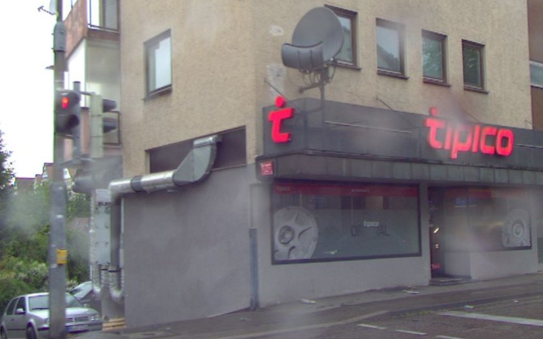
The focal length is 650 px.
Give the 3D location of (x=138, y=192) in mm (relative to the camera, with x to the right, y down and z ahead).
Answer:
(-3104, 509, 14828)

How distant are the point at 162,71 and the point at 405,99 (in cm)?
538

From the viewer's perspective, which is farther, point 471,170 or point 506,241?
point 506,241

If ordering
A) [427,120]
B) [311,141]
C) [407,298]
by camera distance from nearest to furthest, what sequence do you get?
1. [311,141]
2. [407,298]
3. [427,120]

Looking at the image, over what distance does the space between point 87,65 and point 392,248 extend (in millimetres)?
8211

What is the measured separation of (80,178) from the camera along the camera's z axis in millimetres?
16501

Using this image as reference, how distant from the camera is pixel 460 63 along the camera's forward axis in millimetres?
18891

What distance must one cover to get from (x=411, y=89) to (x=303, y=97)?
4316 mm

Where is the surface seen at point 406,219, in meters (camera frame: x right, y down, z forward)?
(2.95, 1.06, 14.40)

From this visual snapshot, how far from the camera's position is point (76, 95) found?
8.27 metres

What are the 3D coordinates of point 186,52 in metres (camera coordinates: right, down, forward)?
(-1.77, -2.32, 13.38)

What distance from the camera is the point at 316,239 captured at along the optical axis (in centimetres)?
1229

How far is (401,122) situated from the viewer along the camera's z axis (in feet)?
41.5

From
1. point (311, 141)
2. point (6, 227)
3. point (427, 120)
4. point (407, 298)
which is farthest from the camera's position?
point (6, 227)

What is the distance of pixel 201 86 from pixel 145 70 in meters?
2.62

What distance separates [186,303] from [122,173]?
13.2 feet

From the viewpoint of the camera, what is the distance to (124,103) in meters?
15.4

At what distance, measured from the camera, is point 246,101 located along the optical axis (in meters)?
11.8

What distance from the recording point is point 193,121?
13108 mm

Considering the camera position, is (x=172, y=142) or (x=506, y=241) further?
(x=506, y=241)

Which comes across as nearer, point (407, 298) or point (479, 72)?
point (407, 298)

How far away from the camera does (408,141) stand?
12715mm

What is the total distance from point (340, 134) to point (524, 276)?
7015 mm
